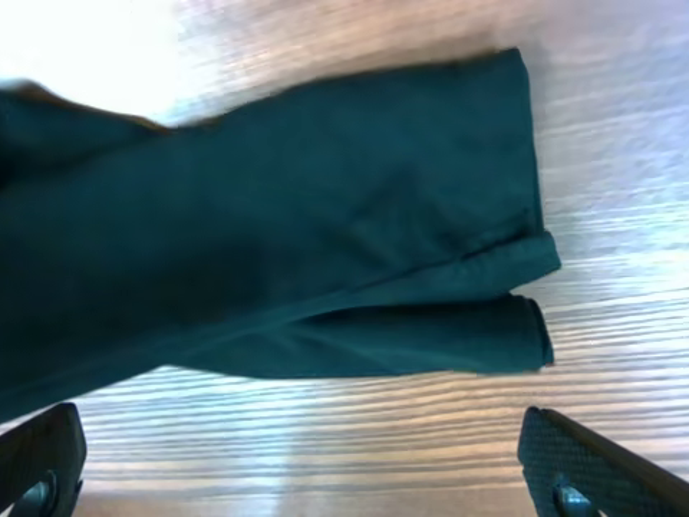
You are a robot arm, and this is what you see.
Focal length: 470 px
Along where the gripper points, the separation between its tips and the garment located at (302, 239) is 145 mm.
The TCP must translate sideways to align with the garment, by 6 mm left.
